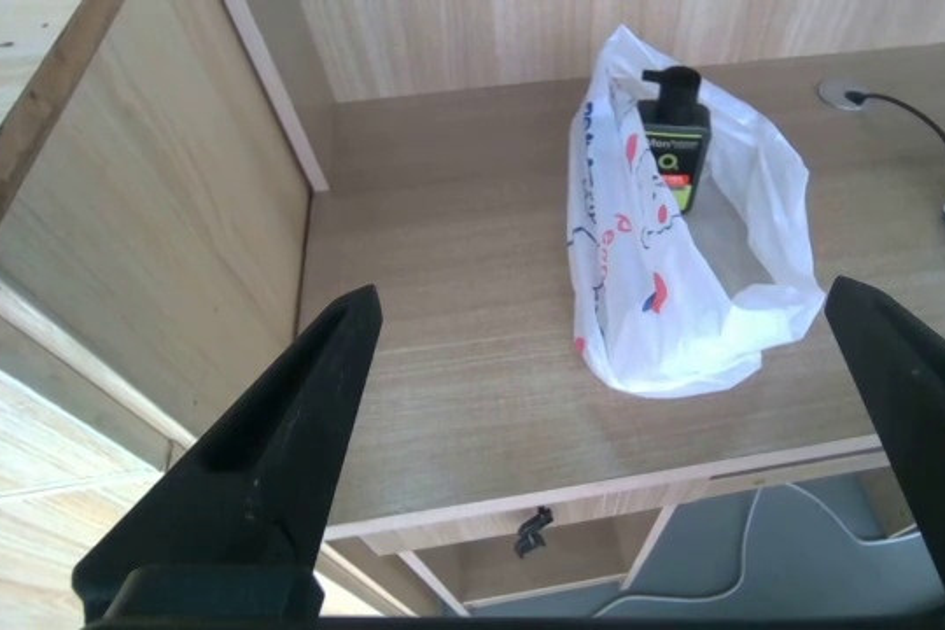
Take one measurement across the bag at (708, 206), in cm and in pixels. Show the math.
Actual span ≈ 20.1 cm
Endpoints: (567, 218), (804, 199)
Span in the image = √((804 − 567)² + (218 − 199)²) = 238 px
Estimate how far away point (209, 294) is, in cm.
34.0
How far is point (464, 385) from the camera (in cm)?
43.2
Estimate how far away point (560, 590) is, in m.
0.895
